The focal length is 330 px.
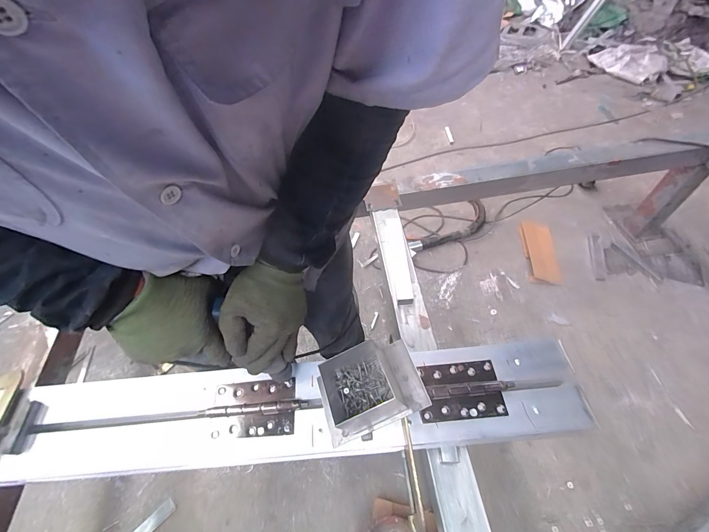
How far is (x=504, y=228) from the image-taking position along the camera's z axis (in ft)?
5.184

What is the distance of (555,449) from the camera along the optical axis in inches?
40.78

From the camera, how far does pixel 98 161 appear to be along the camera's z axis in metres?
0.168

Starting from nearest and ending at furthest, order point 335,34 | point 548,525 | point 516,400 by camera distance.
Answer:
1. point 335,34
2. point 516,400
3. point 548,525

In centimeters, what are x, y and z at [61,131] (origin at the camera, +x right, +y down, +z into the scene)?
(-13.6, -6.2, 15.2)

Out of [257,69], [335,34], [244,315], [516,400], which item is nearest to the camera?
[257,69]

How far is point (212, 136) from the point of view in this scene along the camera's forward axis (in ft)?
0.687

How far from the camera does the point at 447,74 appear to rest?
0.718 ft

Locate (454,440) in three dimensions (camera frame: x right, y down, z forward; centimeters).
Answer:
(17.5, 30.6, 57.5)

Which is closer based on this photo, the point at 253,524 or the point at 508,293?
the point at 253,524

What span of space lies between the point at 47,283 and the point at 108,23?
10.40 inches

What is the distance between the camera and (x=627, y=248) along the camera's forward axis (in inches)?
59.89

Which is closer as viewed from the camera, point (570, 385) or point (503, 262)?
point (570, 385)

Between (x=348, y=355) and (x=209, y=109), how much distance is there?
0.487 m

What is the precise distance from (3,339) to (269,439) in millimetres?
1641

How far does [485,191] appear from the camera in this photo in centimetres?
107.8

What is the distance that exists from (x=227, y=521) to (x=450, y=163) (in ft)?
6.519

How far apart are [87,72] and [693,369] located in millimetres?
1783

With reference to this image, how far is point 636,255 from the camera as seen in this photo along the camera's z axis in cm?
150.2

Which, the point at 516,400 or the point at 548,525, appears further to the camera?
the point at 548,525

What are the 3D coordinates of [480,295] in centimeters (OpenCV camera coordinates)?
(53.9, 12.6, 140.2)

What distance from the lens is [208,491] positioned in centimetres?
103.9

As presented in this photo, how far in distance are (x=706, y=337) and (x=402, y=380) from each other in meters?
1.481
